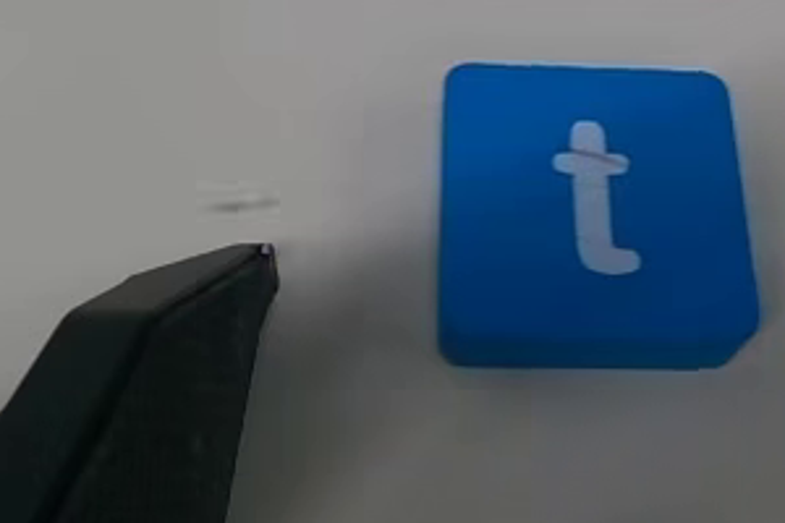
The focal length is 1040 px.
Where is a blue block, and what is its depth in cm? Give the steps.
Position in the image: (592, 226)
Edges: (440, 217), (744, 217)
Span in pixels = 744 − 440 = 304 px
Real span ≈ 3.2 cm
Distance = focal length × real span / span in pixels = 1040 × 3.2 / 304 = 10.9 cm
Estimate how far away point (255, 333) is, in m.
0.092
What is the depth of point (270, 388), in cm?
10.7
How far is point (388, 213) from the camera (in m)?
0.119
